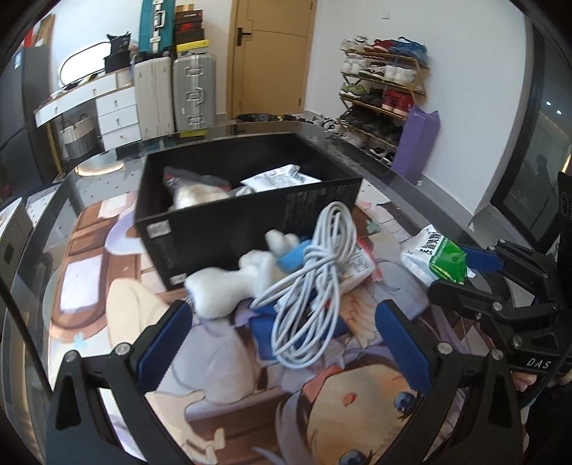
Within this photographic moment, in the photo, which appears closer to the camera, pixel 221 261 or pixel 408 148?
pixel 221 261

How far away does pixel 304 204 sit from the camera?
16.3 centimetres

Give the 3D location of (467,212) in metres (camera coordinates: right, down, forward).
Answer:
(1.265, -0.175, 1.124)

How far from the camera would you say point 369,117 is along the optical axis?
1.436 meters

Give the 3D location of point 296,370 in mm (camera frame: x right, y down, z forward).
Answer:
(8, 89, 128)

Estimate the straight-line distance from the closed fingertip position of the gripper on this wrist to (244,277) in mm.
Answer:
38

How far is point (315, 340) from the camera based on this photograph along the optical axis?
12.0 cm

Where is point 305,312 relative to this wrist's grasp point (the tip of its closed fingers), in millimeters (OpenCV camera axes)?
(15, 15, 12)

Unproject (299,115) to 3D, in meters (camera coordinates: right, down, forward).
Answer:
(0.155, -1.303, 2.083)

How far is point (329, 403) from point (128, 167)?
46.2cm

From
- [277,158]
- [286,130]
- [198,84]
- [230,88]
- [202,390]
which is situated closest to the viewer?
[202,390]

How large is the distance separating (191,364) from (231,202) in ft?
0.368

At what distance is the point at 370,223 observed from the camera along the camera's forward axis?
252mm

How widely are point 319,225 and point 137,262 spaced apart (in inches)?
6.66

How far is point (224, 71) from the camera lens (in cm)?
165.5

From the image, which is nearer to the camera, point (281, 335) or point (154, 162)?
point (281, 335)

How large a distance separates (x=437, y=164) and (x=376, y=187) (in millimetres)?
1349

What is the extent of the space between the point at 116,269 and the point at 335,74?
7.802 feet

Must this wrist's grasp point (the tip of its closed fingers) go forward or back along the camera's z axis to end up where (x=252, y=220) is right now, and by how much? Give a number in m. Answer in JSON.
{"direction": "forward", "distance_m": 0.020}

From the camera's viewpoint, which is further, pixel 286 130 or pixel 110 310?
pixel 286 130

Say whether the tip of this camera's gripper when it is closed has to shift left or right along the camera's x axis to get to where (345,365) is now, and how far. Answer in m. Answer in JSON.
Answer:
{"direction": "right", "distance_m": 0.043}

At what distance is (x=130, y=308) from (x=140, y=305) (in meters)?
0.010

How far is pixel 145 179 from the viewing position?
0.153 meters

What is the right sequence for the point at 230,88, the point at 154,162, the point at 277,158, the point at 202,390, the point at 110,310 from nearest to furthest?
the point at 202,390, the point at 110,310, the point at 154,162, the point at 277,158, the point at 230,88

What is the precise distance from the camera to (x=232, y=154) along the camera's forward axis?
22.7cm

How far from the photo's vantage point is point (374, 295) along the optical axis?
0.177 meters

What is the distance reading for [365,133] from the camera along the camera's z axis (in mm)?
1444
